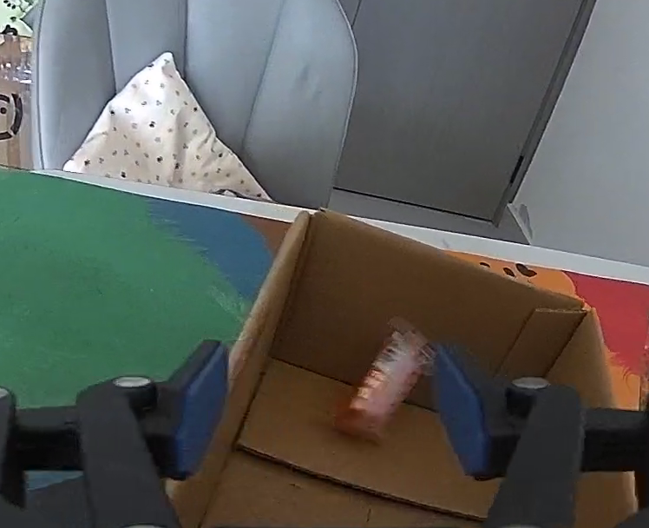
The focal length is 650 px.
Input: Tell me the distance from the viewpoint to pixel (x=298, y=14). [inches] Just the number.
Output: 33.3
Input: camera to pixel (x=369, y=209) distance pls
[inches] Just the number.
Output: 80.9
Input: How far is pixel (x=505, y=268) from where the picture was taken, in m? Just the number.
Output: 0.517
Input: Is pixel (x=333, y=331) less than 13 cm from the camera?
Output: No
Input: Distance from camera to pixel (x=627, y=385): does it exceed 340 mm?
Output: Yes
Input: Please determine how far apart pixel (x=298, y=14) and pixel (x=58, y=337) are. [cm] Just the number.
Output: 65.4
